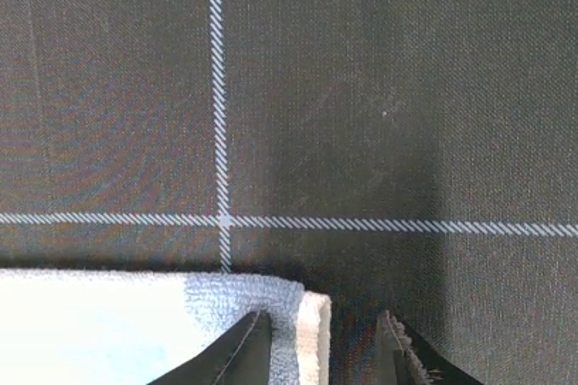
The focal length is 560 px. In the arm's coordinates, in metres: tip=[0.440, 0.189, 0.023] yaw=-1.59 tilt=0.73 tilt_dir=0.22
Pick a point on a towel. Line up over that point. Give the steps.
Towel: pixel (47, 341)
Where the gripper would land: (320, 330)
Offset right in the picture ≈ -0.086 m
Offset up in the picture ≈ -0.010 m
Picture right, in the arm's axes = (cos(yaw), sin(yaw)) = (cos(-1.59), sin(-1.59)) = (-0.019, -1.000)
Picture up, in the arm's axes = (-sin(yaw), cos(yaw)) = (1.000, -0.019)
Move = offset right * picture right + offset up * picture up = -0.086 * (-0.019, -1.000) + (-0.010) * (1.000, -0.019) = (-0.008, 0.086) m
Goal = tip + move = (0.440, 0.189) + (-0.008, 0.086) = (0.432, 0.275) m
Distance to move = sqrt((-0.008)^2 + 0.086^2) = 0.086 m
Lined up to begin with (within 0.02 m)? 0.086 >= 0.02, so no
